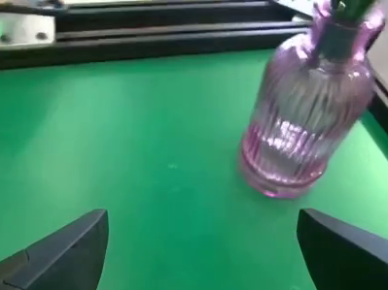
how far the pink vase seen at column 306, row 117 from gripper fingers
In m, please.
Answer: About 0.10 meters from the pink vase seen at column 306, row 117.
